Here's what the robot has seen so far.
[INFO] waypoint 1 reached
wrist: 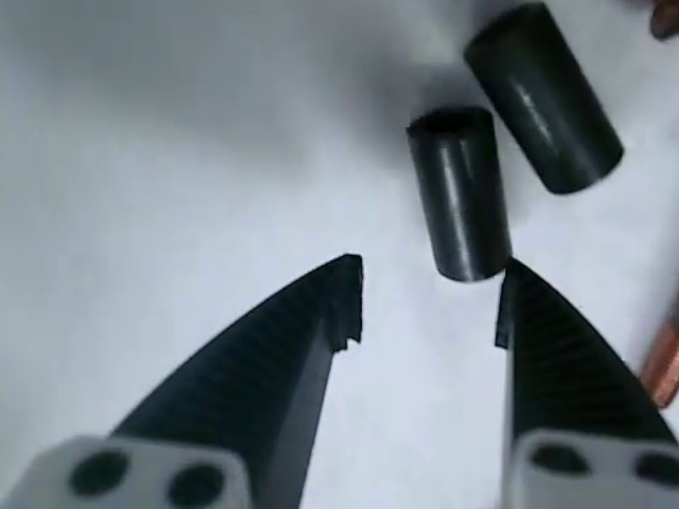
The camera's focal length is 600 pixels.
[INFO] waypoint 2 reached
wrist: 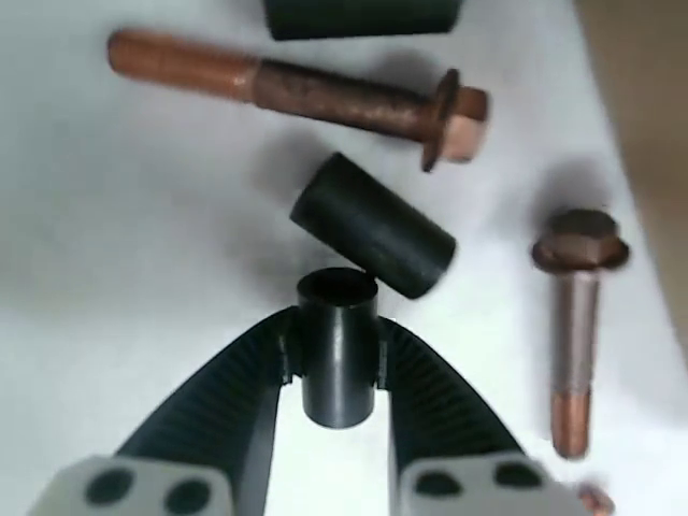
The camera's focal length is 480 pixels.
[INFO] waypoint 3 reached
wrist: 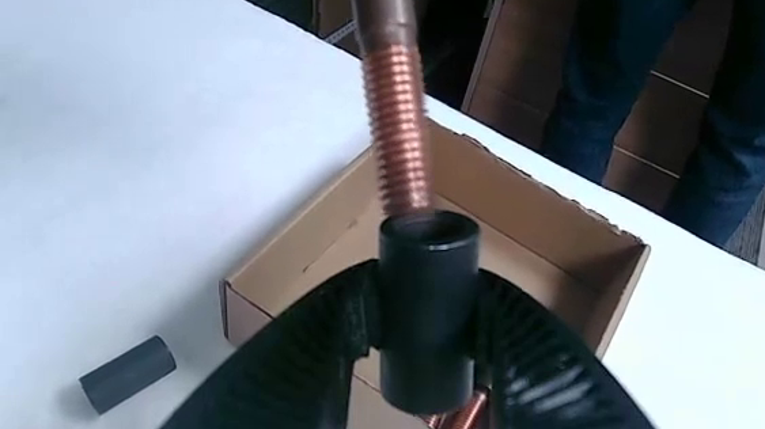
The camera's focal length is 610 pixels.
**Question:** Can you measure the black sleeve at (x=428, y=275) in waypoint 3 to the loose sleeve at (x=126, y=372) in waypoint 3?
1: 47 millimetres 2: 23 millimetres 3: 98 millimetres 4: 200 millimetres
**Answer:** 4

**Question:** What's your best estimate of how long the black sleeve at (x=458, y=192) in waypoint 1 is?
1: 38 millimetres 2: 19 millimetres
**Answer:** 1

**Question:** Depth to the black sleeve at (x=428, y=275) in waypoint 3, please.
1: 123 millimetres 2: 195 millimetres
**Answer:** 1

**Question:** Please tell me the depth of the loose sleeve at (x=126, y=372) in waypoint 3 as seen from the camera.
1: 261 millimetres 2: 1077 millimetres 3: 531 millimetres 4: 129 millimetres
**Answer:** 1

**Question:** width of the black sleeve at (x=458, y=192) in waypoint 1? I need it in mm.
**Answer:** 18 millimetres

